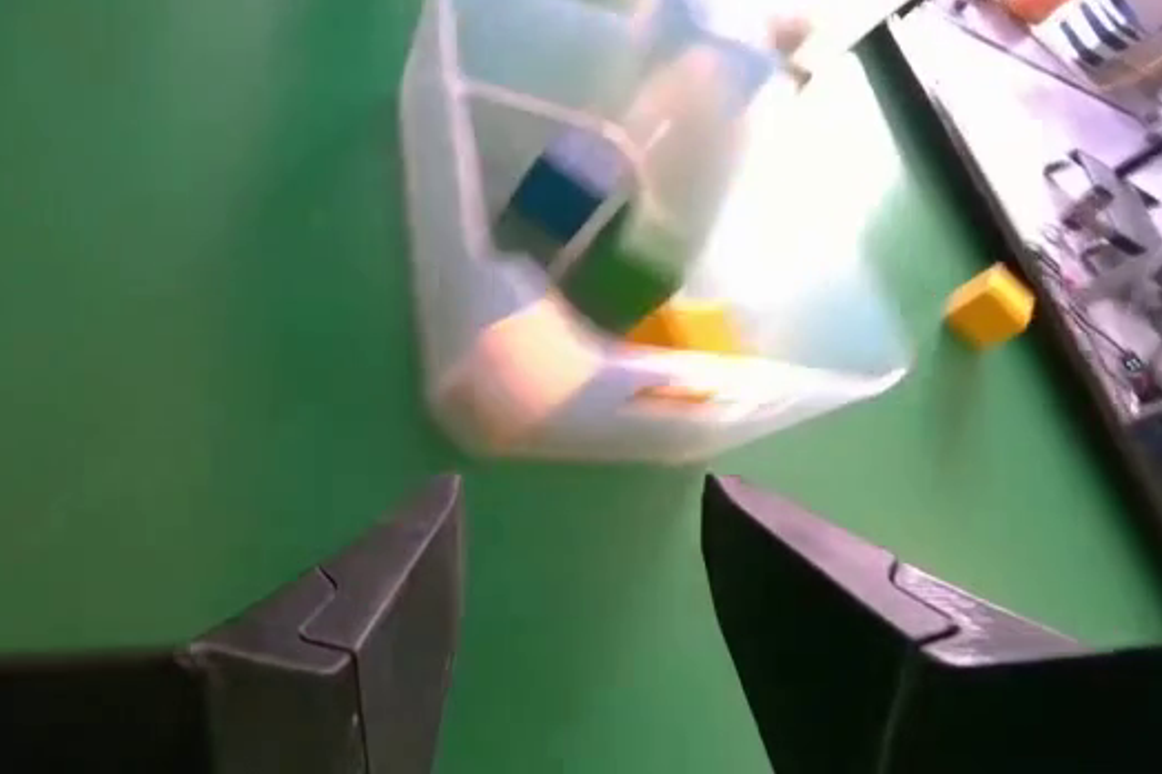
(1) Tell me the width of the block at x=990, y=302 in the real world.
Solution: About 4.5 cm
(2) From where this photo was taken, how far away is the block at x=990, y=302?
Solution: About 40.1 cm
